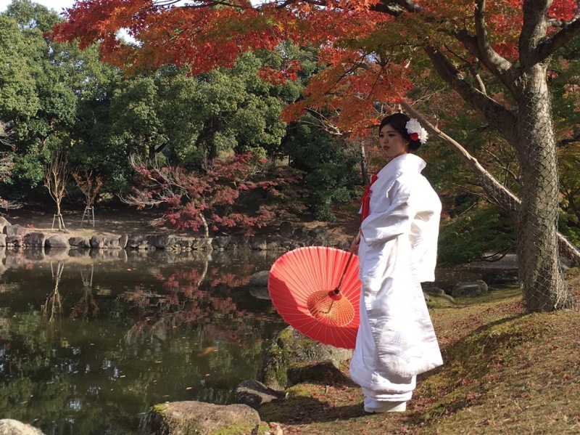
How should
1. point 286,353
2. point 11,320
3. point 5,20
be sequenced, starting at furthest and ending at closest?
point 5,20 > point 11,320 > point 286,353

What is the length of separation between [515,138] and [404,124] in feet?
4.75

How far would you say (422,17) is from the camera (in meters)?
4.46

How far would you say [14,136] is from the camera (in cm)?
1969

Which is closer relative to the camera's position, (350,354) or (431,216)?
(431,216)

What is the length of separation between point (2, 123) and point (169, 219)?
615 cm

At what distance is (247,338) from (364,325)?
12.7 ft

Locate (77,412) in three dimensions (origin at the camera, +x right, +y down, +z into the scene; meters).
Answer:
(-1.71, 1.57, 4.57)

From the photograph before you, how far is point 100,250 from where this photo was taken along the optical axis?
56.2 ft

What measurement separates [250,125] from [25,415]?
16021 mm

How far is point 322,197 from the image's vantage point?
21031 millimetres

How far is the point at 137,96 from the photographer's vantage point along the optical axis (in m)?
19.3

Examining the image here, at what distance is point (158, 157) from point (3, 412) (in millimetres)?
17862

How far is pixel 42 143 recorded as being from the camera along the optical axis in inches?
806

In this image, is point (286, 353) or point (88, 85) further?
point (88, 85)

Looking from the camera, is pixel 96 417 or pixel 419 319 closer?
pixel 419 319

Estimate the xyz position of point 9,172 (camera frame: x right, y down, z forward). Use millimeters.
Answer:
(-9363, -1498, 18891)

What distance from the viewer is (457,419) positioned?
296 cm

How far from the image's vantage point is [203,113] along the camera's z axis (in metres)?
19.3

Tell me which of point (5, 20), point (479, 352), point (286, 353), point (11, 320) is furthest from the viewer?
point (5, 20)

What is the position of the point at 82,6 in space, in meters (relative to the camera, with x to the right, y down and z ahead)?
(-2.09, -2.12, 5.71)

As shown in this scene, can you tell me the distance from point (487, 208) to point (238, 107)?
12017 mm

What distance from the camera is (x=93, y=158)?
20.5 meters
